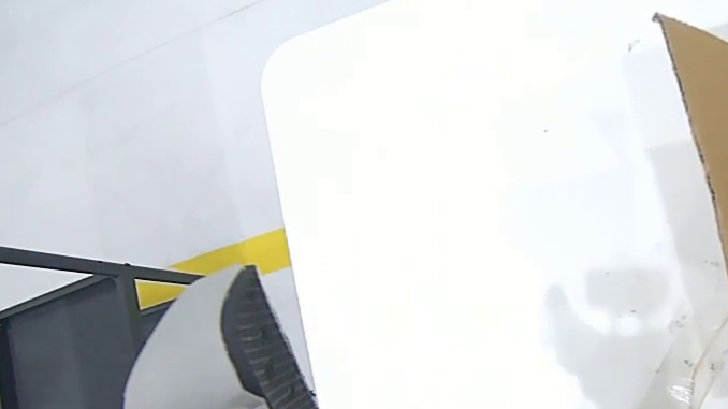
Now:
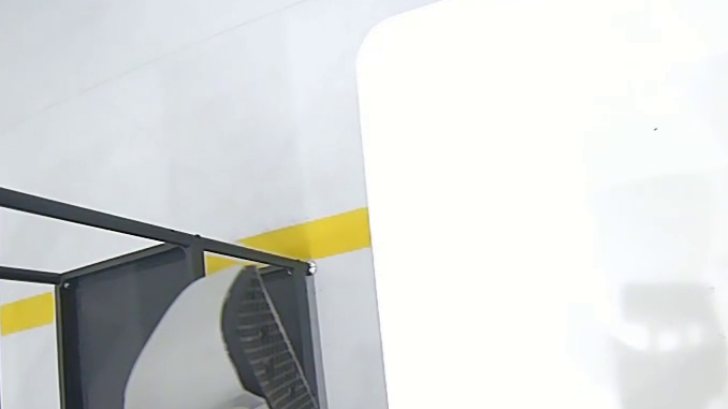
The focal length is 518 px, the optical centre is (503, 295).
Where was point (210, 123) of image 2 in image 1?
[135, 149]
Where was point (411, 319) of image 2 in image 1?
[341, 330]
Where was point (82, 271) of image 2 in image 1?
[12, 310]
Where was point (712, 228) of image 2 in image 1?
[611, 221]
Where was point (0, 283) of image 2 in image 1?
out of view
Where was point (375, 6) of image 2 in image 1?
[294, 21]
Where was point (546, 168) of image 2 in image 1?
[455, 176]
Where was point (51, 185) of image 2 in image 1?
out of view
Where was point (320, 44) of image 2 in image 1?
[242, 61]
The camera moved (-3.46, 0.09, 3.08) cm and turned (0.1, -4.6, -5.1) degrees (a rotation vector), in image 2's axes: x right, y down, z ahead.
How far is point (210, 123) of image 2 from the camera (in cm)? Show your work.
Match in image 1: (135, 149)
Lens distortion: too large to triangulate
Depth ≈ 137.8 cm
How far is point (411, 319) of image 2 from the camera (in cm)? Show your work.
Match in image 1: (341, 330)
Lens distortion: small
Without the rotation = (341, 330) rotated by (-0.1, 4.6, 5.1) degrees = (383, 318)
Parallax in x = 383 - 411 = -28 px
Pixels from centre = 383 - 503 = -120 px
Depth = (focal length · move right - pixels from centre · move ahead) / parallax = (518 · (-3.46) - (-120) · 3.08) / (-28) = (-1792.28 - (-369.6)) / (-28) = -1422.68 / (-28) = 50.8 cm
